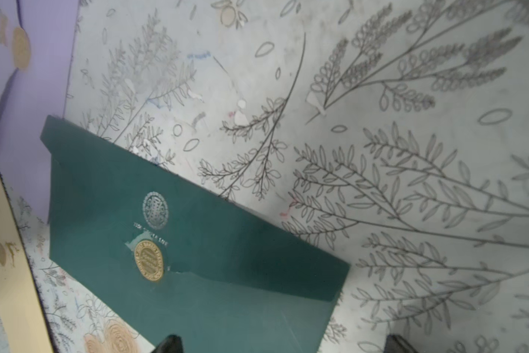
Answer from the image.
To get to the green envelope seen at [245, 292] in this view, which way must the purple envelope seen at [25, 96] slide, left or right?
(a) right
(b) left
(a) right
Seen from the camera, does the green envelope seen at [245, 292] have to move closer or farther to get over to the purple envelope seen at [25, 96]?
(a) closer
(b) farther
(b) farther
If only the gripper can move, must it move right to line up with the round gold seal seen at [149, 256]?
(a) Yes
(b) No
(b) No
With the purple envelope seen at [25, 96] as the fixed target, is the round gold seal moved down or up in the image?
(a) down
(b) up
(b) up
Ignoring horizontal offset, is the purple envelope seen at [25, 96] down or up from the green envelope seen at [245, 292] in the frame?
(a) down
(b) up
(b) up
